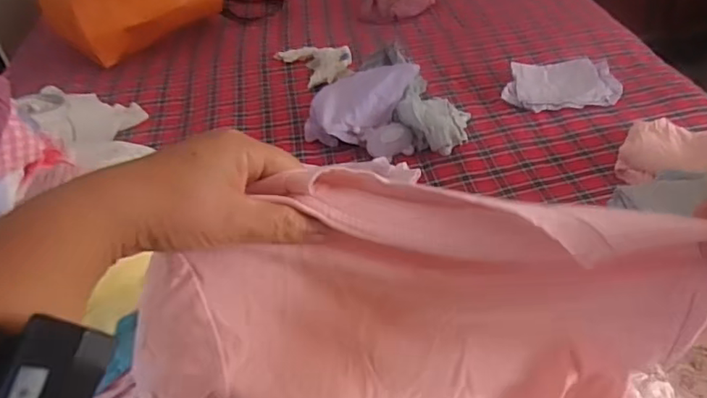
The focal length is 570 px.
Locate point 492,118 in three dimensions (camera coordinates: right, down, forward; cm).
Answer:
(25.6, -14.8, 102.8)

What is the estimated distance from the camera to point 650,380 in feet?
1.717

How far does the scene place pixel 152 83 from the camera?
50.64 inches

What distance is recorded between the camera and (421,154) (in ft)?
3.129

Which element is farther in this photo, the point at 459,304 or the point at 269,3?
the point at 269,3

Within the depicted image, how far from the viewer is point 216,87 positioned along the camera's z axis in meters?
1.231

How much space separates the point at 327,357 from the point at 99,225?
6.21 inches

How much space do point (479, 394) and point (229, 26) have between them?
1301 millimetres

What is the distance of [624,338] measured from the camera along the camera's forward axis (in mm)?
367

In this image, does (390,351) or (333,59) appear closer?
(390,351)

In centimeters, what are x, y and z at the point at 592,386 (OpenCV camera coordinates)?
(17.7, 13.8, 40.8)

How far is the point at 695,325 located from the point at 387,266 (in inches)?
7.59

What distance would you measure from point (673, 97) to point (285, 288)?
0.916 metres

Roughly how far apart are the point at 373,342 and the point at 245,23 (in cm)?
129.0

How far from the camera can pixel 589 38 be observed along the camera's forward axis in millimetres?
1224

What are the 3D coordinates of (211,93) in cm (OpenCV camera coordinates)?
(-28.9, -21.7, 121.8)

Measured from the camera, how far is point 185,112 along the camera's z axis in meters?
1.177

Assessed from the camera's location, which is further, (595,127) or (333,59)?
(333,59)

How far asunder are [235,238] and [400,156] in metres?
0.659

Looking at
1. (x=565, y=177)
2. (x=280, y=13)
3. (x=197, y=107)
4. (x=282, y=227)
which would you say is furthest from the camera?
(x=280, y=13)

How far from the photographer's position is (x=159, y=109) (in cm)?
120.0

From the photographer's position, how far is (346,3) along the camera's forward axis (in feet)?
5.023

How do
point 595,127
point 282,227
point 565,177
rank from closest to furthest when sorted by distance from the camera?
1. point 282,227
2. point 565,177
3. point 595,127
